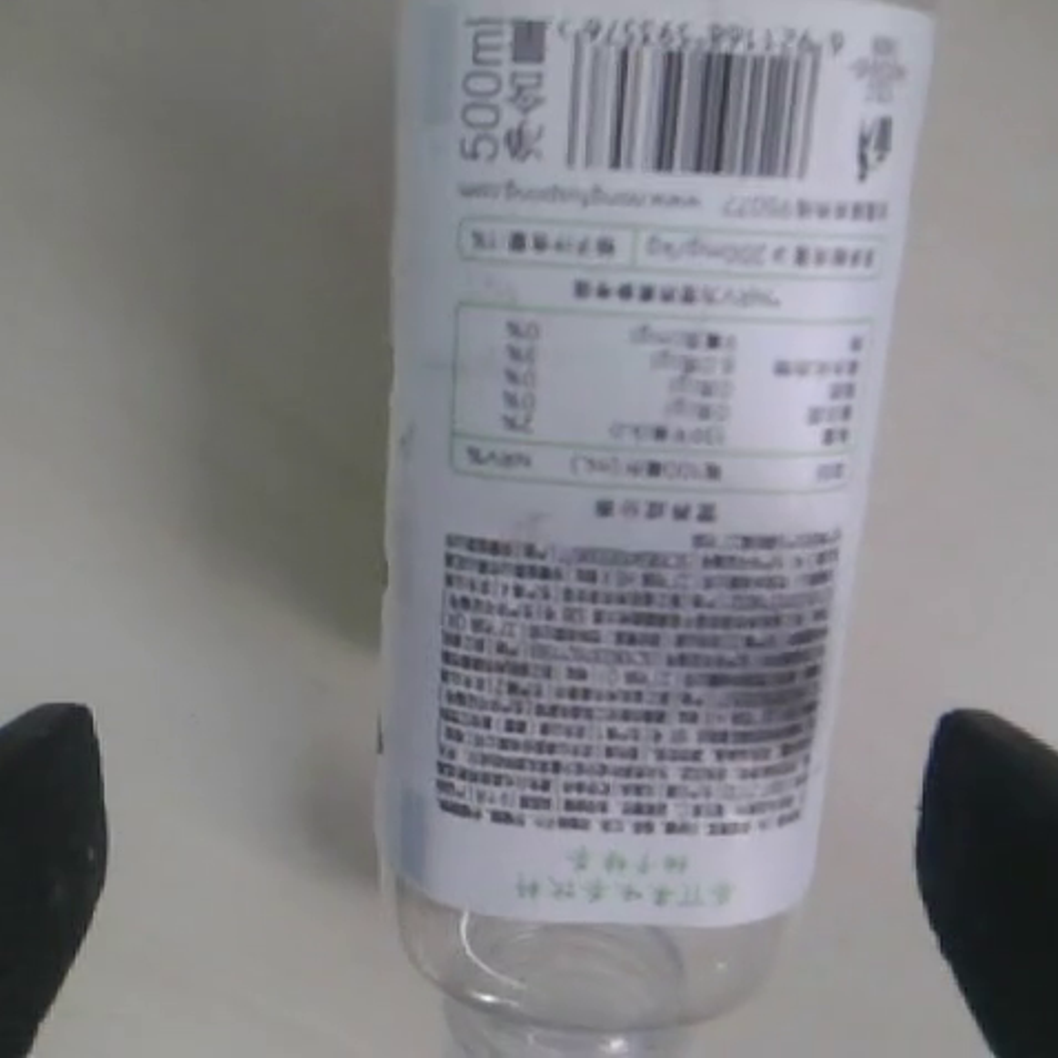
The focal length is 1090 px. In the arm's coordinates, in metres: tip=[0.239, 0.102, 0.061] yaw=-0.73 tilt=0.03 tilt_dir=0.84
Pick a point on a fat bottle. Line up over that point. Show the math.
Fat bottle: pixel (626, 438)
Going straight down, the gripper lands at: (523, 740)
Offset right in the image ≈ 0.010 m
Offset up in the image ≈ 0.037 m
Image right, in the arm's axes = (cos(yaw), sin(yaw)) = (cos(-0.73), sin(-0.73)) = (0.745, -0.667)
Image up, in the arm's axes = (-sin(yaw), cos(yaw)) = (0.667, 0.745)
Move = offset right × image right + offset up × image up = 0.010 × (0.745, -0.667) + 0.037 × (0.667, 0.745) = (0.032, 0.021) m
Target = tip + move = (0.239, 0.102) + (0.032, 0.021) = (0.271, 0.123) m
Distance to move = √(0.032² + 0.021²) = 0.038 m
Lined up before moving (within 0.02 m)? 0.038 ≥ 0.02, so no
